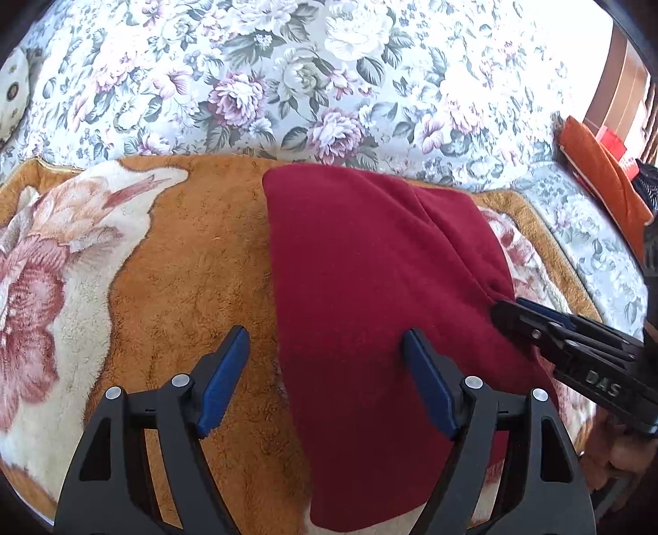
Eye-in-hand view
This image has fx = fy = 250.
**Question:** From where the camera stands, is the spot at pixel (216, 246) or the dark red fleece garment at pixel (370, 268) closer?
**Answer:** Closer: the dark red fleece garment at pixel (370, 268)

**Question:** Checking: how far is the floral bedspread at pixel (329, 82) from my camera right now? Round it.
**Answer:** 29 centimeters or so.

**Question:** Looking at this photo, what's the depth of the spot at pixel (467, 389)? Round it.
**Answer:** It's 7 centimeters away.

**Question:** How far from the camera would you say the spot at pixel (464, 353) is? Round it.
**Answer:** 12 centimeters from the camera.

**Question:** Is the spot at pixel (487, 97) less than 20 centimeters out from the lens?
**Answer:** no

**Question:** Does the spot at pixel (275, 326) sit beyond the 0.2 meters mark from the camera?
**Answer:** no

